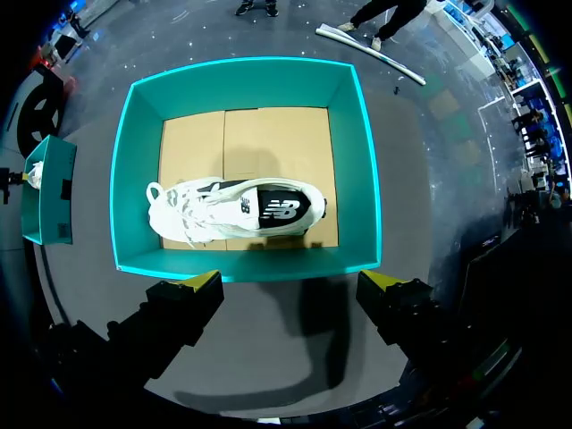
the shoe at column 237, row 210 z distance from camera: 23.7 cm
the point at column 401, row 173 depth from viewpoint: 38.7 cm
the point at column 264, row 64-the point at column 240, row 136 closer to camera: The point at column 264, row 64
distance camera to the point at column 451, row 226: 130.0 cm
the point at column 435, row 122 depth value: 134.8 cm
